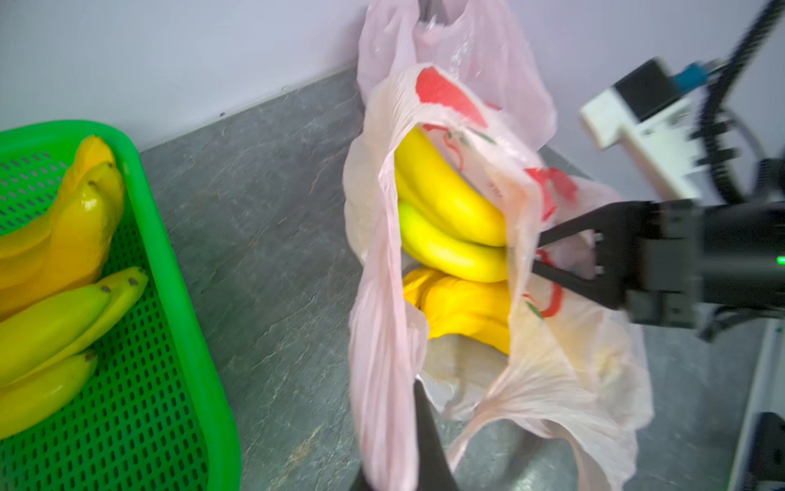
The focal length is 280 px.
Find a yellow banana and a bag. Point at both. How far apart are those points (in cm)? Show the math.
Yellow banana: pixel (431, 186), depth ≈ 18.9 cm
Bag: pixel (472, 41), depth ≈ 45.9 cm
Offset across the image ≈ 29.6 cm
Depth offset = 45.9 − 18.9 = 27.0 cm
Straight-line distance = √(offset across the image² + depth offset²) = √(29.6² + 27.0²) = 40.1 cm
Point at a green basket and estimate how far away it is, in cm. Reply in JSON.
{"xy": [145, 433], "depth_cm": 23.1}
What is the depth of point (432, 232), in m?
0.21
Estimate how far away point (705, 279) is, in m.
0.14
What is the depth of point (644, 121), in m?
0.17
